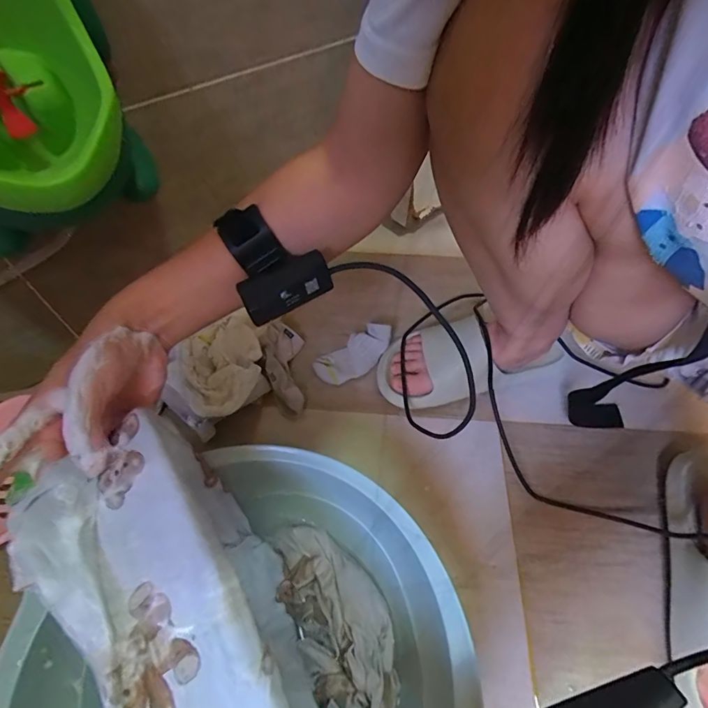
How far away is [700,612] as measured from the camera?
0.35 metres

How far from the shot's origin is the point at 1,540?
0.37 metres

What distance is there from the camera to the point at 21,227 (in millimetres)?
367

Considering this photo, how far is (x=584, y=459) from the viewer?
0.48 m

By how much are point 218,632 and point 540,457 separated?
0.40m

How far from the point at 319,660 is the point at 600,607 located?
0.28m

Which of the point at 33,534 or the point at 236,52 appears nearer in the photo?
the point at 33,534

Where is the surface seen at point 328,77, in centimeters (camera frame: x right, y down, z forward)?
(-3.3, -35.6, 51.6)

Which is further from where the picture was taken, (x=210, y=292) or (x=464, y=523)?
(x=464, y=523)

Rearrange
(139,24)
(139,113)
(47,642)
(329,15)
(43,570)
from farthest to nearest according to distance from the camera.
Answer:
(329,15) → (139,113) → (139,24) → (47,642) → (43,570)

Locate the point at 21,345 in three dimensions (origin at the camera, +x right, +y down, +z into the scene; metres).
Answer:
(-0.401, -0.010, 0.483)

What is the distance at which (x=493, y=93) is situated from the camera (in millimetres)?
186

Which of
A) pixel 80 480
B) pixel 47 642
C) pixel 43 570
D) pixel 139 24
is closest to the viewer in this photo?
pixel 43 570

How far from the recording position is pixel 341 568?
1.229ft

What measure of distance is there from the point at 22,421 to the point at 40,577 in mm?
96

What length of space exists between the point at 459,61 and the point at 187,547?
0.31 metres

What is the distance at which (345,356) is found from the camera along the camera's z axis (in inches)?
21.77

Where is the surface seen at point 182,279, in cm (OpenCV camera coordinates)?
(-13.2, -5.7, 30.9)

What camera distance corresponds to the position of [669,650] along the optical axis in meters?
0.36

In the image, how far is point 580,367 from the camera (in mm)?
535

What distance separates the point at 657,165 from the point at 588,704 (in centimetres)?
24.9

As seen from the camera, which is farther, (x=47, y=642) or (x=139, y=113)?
(x=139, y=113)

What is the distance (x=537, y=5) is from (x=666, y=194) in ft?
0.32
